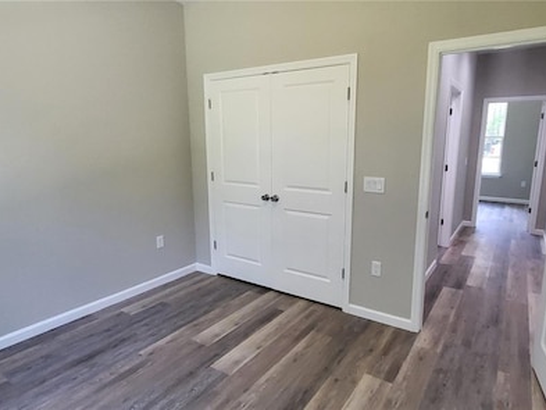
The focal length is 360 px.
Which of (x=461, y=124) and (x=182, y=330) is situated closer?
(x=182, y=330)

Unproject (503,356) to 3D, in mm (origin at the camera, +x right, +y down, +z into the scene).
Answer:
(1488, 974, 2220)

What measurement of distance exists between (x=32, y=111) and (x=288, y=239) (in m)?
2.08

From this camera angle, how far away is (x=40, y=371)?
7.33 feet

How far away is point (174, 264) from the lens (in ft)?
11.8

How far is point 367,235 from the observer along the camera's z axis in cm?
267

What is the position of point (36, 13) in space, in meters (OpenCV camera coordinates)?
(-1.53, -1.25, 2.38)

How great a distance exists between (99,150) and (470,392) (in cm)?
298

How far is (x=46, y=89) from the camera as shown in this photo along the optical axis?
2484 mm

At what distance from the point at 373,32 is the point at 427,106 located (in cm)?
63

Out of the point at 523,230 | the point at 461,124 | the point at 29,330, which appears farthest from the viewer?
the point at 523,230

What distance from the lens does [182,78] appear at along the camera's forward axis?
3374 millimetres

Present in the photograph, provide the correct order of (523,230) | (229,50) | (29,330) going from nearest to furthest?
(29,330) → (229,50) → (523,230)

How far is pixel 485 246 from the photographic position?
14.9 ft

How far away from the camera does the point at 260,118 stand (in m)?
3.05

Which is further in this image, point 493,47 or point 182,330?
point 182,330

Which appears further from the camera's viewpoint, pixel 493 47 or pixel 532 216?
pixel 532 216

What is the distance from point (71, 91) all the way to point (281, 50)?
1.57 m

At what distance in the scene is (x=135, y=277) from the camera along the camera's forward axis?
3262 millimetres

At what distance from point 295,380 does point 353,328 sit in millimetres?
736

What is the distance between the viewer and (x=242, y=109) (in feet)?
10.3

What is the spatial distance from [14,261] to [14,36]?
4.76 ft

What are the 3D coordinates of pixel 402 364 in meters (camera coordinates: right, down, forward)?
(0.81, 0.99, 2.18)
